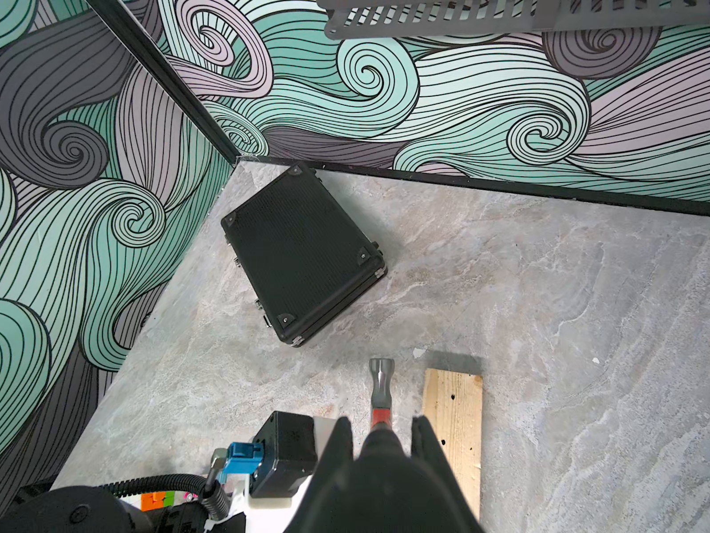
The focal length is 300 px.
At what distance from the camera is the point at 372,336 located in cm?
50.1

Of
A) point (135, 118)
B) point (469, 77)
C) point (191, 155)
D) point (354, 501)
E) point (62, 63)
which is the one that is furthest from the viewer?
point (191, 155)

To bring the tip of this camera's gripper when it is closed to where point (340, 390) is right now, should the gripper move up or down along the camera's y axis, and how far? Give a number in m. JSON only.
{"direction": "down", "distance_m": 0.133}

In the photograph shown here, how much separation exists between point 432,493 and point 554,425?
0.434m

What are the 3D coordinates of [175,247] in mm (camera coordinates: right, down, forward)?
(-431, -45, 761)

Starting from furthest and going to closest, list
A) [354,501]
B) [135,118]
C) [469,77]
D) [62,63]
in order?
[135,118]
[62,63]
[469,77]
[354,501]

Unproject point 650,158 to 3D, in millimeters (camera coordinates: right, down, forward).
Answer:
(465, -159, 432)

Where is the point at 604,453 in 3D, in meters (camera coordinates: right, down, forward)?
(0.317, 0.221, 0.357)

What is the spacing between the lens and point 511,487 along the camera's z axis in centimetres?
37.0

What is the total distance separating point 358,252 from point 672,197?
21.48 inches

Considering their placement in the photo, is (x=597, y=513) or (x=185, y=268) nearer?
(x=597, y=513)

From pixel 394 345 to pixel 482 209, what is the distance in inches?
11.22

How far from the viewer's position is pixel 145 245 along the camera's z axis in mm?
702

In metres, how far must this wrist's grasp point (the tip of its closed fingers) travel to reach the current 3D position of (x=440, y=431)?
0.339

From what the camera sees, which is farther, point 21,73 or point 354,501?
point 21,73

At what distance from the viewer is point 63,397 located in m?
0.629

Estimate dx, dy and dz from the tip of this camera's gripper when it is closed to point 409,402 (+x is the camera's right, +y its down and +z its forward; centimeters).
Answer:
(7.5, 13.9, 34.8)

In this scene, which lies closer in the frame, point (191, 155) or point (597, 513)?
point (597, 513)

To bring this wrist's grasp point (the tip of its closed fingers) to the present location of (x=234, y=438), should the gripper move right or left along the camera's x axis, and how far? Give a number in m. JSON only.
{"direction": "left", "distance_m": 0.200}

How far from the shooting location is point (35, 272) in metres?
0.560

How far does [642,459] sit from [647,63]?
18.05 inches

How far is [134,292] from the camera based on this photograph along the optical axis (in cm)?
70.2

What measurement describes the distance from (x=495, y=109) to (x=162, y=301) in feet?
2.406

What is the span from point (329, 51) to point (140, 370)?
64.5cm

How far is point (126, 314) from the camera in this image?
2.288 feet

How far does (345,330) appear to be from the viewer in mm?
519

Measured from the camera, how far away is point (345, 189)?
0.656 m
